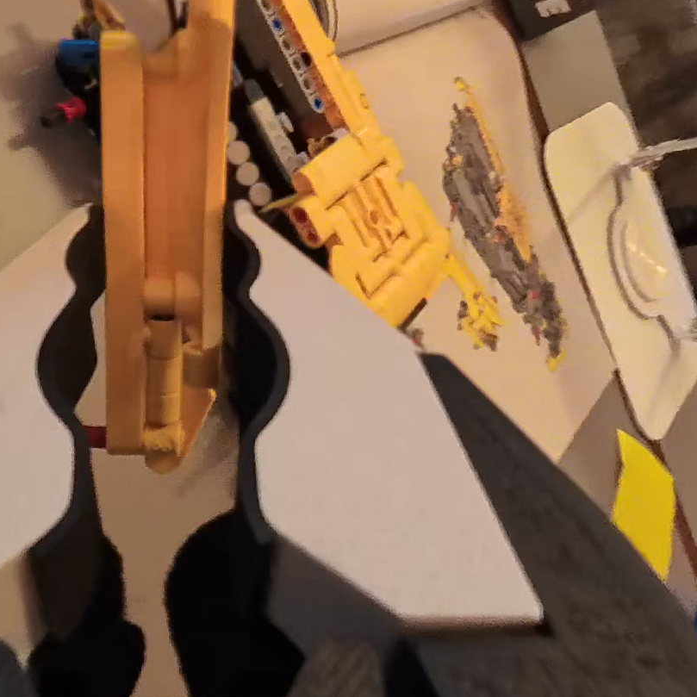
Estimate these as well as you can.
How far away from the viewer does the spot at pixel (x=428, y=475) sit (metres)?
Estimated at 0.083 m.
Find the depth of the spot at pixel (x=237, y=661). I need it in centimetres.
Roughly 23.7 cm from the viewpoint.
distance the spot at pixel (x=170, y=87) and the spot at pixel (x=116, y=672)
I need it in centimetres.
Approximately 18.2 cm.
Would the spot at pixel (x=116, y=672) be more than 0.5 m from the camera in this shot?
Nope.
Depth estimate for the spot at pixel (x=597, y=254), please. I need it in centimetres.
Approximately 53.4 cm.
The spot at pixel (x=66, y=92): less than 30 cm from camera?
Yep.
